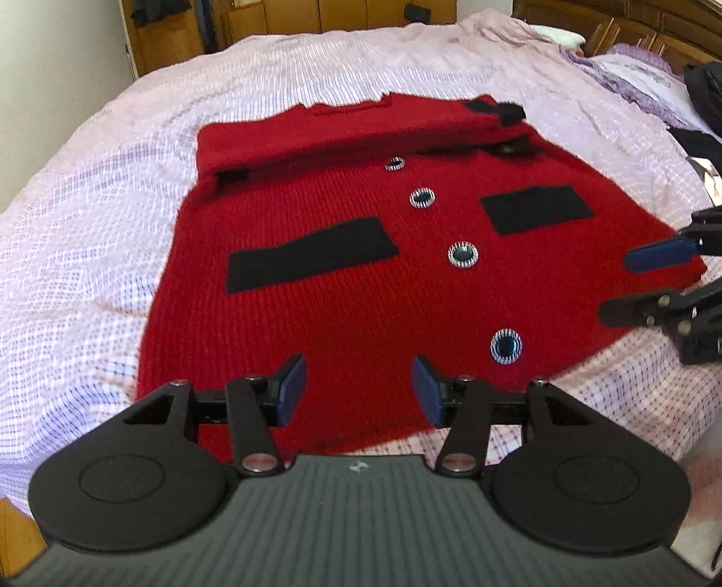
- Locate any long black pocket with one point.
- (312, 260)
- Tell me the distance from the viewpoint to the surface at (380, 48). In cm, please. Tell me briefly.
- The distance between the lens and the surface at (380, 48) is 76.0 cm.
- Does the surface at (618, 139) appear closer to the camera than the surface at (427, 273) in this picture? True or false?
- False.
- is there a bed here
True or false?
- True.
